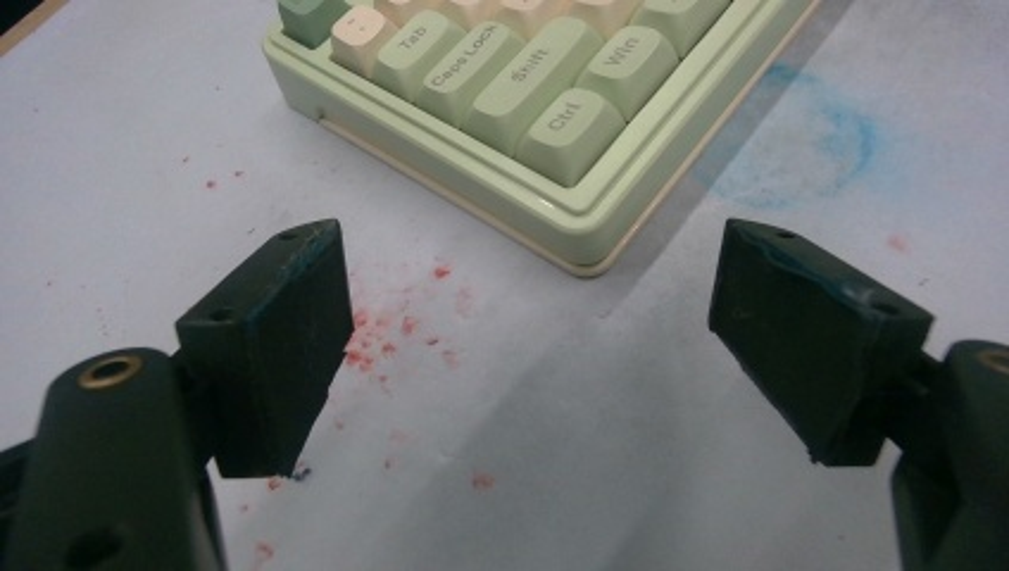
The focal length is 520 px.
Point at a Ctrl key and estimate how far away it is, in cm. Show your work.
Pixel: (572, 134)
Endpoints: (538, 173), (601, 98)
Size in pixels = sqrt((601 - 538)^2 + (173 - 98)^2) = 98 px
Real size: about 2.3 cm
Distance from the camera = focal length * real size / size in pixels = 520 * 2.3 / 98 = 12.2 cm
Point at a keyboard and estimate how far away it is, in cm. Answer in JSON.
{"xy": [548, 105], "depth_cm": 13.0}
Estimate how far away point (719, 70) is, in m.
0.128
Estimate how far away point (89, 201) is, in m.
0.211
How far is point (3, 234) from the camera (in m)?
0.216
